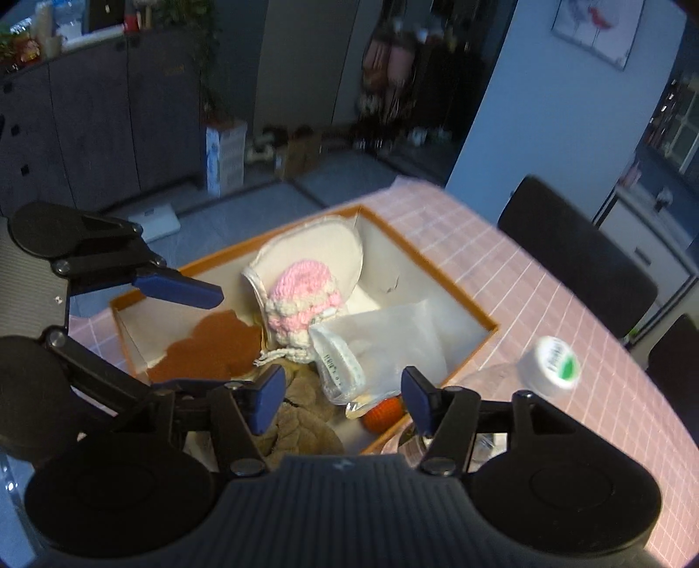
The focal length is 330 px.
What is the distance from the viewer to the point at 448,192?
2.01 metres

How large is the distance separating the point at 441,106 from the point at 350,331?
2993 millimetres

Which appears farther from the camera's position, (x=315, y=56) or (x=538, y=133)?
(x=315, y=56)

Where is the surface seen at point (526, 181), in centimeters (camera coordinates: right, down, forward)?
(37.9, -24.3, 60.4)

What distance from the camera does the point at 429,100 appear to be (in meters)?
2.42

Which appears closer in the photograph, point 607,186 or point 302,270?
point 302,270

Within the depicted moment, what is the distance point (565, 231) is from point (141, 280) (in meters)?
0.72

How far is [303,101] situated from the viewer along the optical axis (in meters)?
2.00

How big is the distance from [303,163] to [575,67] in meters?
1.66

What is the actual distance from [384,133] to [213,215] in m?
1.57

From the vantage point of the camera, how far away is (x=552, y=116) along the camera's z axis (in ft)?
4.21

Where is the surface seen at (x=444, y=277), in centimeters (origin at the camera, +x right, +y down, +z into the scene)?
(9.8, -1.8, 32.8)

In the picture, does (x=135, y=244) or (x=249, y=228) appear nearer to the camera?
(x=135, y=244)

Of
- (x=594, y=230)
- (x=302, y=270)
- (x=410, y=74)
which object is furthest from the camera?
(x=410, y=74)

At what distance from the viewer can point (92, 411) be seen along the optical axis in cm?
8.7

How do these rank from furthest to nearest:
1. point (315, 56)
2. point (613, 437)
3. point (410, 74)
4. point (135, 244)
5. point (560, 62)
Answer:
point (410, 74) → point (315, 56) → point (560, 62) → point (613, 437) → point (135, 244)

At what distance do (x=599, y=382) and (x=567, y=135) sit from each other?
57.62 inches

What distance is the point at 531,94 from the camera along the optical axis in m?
1.30

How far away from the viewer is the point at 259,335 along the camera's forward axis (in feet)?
1.03

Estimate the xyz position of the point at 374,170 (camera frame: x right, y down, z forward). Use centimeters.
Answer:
(16.4, -85.0, 212.7)

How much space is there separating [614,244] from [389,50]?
239.5 cm

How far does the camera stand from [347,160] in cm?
214.9

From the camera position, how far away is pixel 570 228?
0.57 metres
